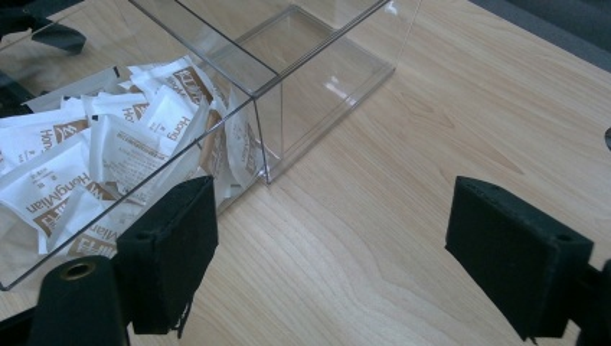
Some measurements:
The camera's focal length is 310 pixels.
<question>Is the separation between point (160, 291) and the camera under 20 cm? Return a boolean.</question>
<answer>True</answer>
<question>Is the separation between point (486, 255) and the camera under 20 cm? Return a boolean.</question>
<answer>True</answer>
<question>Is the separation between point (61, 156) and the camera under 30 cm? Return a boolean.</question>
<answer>True</answer>
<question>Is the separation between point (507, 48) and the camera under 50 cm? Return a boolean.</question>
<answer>True</answer>
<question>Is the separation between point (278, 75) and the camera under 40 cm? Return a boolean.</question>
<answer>True</answer>
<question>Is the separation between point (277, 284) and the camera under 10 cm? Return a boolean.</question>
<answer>False</answer>
